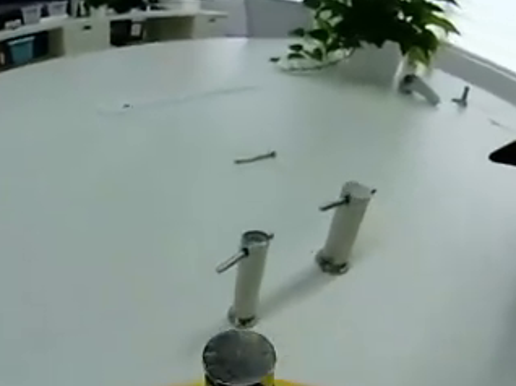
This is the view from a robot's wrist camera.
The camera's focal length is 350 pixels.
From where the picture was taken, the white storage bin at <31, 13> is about 3.454 m away.
